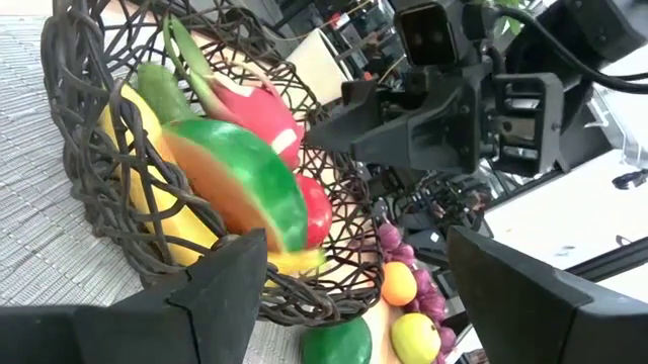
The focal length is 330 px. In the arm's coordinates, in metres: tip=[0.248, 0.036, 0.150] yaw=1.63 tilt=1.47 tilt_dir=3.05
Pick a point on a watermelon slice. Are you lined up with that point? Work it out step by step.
Watermelon slice: pixel (243, 187)
Where the gripper would land if lowered vertically: below the picture
Offset right in the picture ≈ -0.011 m
Offset up in the picture ≈ 0.083 m
Picture right, in the arm's axes = (cos(yaw), sin(yaw)) = (cos(1.63), sin(1.63)) = (-0.059, 0.998)
Picture up, in the arm's axes = (-sin(yaw), cos(yaw)) = (-0.998, -0.059)
Move = offset right × picture right + offset up × picture up = -0.011 × (-0.059, 0.998) + 0.083 × (-0.998, -0.059) = (-0.082, -0.016) m
Target = tip + move = (0.248, 0.036) + (-0.082, -0.016) = (0.166, 0.020) m
Length of the move = √((-0.082)² + (-0.016)²) = 0.084 m
Lined up (within 0.02 m)? 0.084 ≥ 0.02, so no
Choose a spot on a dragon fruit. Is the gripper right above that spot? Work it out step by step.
Dragon fruit: pixel (253, 101)
Where the gripper would land if lowered vertically: below the picture
Offset right in the picture ≈ -0.034 m
Offset up in the picture ≈ 0.205 m
Picture right, in the arm's axes = (cos(yaw), sin(yaw)) = (cos(1.63), sin(1.63)) = (-0.059, 0.998)
Picture up, in the arm's axes = (-sin(yaw), cos(yaw)) = (-0.998, -0.059)
Move = offset right × picture right + offset up × picture up = -0.034 × (-0.059, 0.998) + 0.205 × (-0.998, -0.059) = (-0.203, -0.046) m
Target = tip + move = (0.248, 0.036) + (-0.203, -0.046) = (0.045, -0.010) m
Length of the move = √((-0.203)² + (-0.046)²) = 0.208 m
Lined up (within 0.02 m)? 0.208 ≥ 0.02, so no
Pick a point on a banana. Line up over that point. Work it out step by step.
Banana: pixel (160, 199)
Where the gripper would land if lowered vertically: below the picture
Offset right in the picture ≈ -0.042 m
Offset up in the picture ≈ 0.033 m
Picture right, in the arm's axes = (cos(yaw), sin(yaw)) = (cos(1.63), sin(1.63)) = (-0.059, 0.998)
Picture up, in the arm's axes = (-sin(yaw), cos(yaw)) = (-0.998, -0.059)
Move = offset right × picture right + offset up × picture up = -0.042 × (-0.059, 0.998) + 0.033 × (-0.998, -0.059) = (-0.030, -0.044) m
Target = tip + move = (0.248, 0.036) + (-0.030, -0.044) = (0.218, -0.008) m
Length of the move = √((-0.030)² + (-0.044)²) = 0.053 m
Lined up before the move (within 0.02 m)? 0.053 ≥ 0.02, so no
